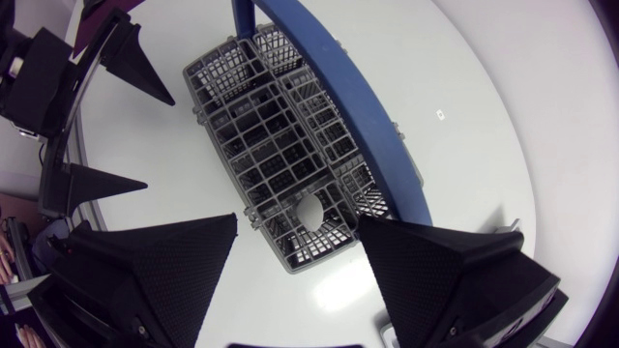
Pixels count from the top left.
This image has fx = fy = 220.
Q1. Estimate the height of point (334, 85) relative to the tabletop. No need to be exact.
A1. 220mm

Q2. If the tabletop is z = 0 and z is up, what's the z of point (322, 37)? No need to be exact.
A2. 219mm

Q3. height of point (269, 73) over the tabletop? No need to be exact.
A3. 122mm

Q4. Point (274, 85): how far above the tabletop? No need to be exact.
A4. 122mm

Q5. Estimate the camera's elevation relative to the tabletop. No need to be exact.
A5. 296mm

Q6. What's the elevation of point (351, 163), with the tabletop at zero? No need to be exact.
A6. 120mm

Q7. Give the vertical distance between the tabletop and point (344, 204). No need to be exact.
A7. 114mm

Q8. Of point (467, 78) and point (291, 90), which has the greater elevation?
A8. point (291, 90)

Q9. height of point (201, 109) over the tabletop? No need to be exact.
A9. 120mm

